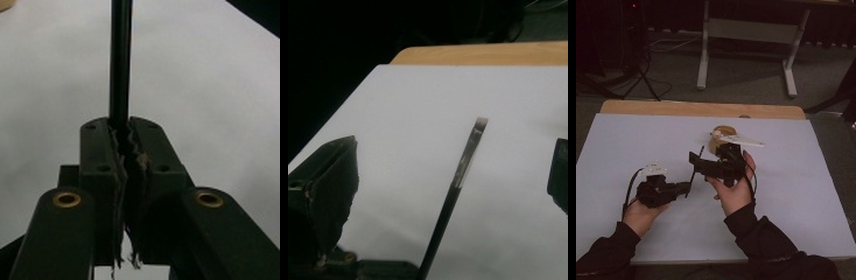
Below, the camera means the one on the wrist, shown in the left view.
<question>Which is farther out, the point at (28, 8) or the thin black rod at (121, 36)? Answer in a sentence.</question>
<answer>As for the point at (28, 8) and the thin black rod at (121, 36), the farther away is the point at (28, 8).</answer>
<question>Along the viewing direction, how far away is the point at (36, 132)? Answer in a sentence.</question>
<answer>By my estimate, the point at (36, 132) is 19.9 cm from the camera.</answer>
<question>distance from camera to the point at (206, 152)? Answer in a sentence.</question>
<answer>From where the picture was taken, the point at (206, 152) is about 26.6 cm away.</answer>
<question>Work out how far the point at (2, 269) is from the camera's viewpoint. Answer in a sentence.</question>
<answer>The point at (2, 269) is at a depth of 6.0 cm.</answer>
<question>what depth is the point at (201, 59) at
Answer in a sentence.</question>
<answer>From the viewpoint of this photo, the point at (201, 59) is 36.0 cm away.</answer>
